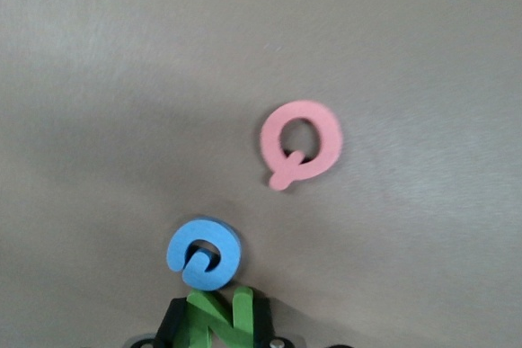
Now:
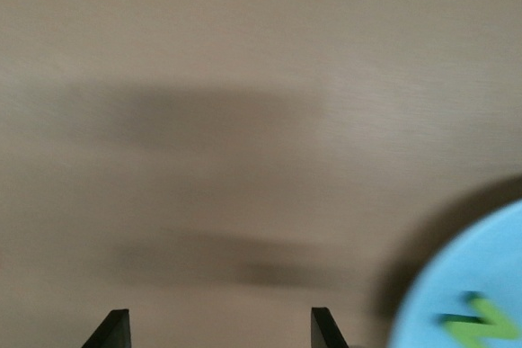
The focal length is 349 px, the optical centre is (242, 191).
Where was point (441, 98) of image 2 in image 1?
out of view
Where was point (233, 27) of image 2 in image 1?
out of view
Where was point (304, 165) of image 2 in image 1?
out of view
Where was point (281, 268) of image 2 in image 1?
out of view
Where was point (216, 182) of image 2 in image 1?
out of view
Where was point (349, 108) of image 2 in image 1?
out of view
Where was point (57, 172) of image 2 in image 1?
out of view
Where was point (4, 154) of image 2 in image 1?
[462, 12]
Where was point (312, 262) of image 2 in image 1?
out of view
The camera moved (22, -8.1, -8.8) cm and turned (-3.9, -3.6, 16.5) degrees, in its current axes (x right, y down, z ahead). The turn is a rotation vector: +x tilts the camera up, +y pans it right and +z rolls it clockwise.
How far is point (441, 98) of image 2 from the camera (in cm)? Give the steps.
Match in image 1: out of view, so can't triangulate
Depth ≈ 17.9 cm
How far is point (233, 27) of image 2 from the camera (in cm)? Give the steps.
Match in image 1: out of view, so can't triangulate
Depth ≈ 18.4 cm
